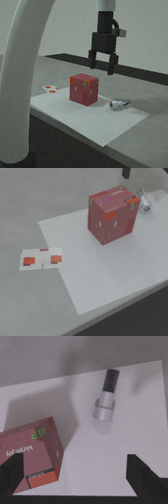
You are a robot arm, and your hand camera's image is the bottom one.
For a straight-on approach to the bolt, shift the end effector 4 cm to the right and 6 cm up.
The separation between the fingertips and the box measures 6 cm.
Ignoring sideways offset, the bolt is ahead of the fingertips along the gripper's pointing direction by 10 cm.
